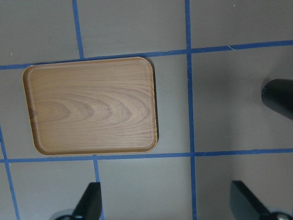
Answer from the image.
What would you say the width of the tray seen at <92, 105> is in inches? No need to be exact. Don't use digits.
nine inches
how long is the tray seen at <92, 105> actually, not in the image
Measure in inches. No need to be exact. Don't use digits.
thirteen inches
